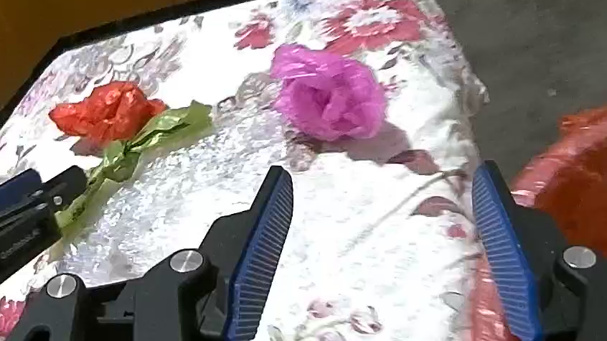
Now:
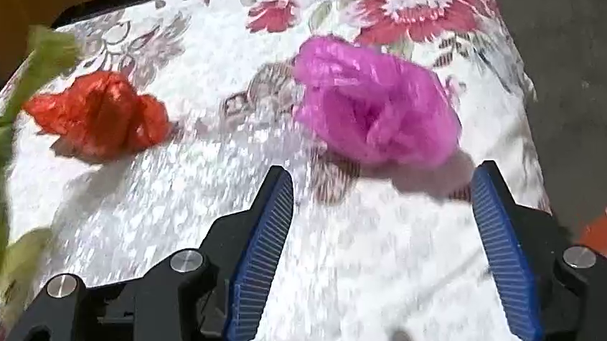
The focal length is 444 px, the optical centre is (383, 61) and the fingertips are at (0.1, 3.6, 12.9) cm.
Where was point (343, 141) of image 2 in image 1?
[307, 122]
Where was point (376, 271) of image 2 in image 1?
[333, 216]
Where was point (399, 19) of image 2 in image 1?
[357, 33]
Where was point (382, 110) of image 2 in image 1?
[332, 95]
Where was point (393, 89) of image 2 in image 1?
[337, 77]
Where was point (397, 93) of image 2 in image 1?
[341, 80]
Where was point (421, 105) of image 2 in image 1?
[361, 90]
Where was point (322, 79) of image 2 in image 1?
[289, 74]
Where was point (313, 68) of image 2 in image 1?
[283, 67]
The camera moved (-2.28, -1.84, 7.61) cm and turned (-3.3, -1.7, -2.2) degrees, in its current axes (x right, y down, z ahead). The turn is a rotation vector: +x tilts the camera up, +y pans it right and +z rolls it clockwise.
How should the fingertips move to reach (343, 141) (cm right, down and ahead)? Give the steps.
Match in image 1: (307, 122)
Lens distortion: small
With the camera's turn undone = (307, 122) rotated by (3.3, 1.7, 2.2) degrees = (319, 93)
Parallax in y = 93 - 141 = -48 px
Pixels from centre = 93 - 61 = 32 px
Depth = (focal length · move down - pixels from centre · move ahead) / parallax = (444 · (-1.84) - 32 · 7.61) / (-48) = (-816.96 - 243.52) / (-48) = -1060.48 / (-48) = 22.1 cm
Right of the camera = (x - centre x) · depth / focal length = (343 - 383) · 22.1 / 444 = -2.0 cm
Down from the camera = (y - centre y) · depth / focal length = (141 - 61) · 22.1 / 444 = 4.0 cm
Offset = (right, down, depth) - fingertips = (-2.0, 4.0, 22.1) - (0.1, 3.6, 12.9) = (-2.1, 0.4, 9.2) cm
Would the fingertips close on that exact spot? no
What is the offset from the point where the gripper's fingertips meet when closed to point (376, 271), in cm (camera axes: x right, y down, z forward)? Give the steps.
Match in image 1: (333, 216)
Lens distortion: too large to triangulate
Depth ≈ 18.7 cm
Right of the camera ≈ -0.3 cm
Down from the camera ≈ 9.6 cm
Offset = (right, down, depth) - fingertips = (-0.3, 9.6, 18.7) - (0.1, 3.6, 12.9) = (-0.4, 6.0, 5.8) cm
Would the fingertips close on that exact spot? no
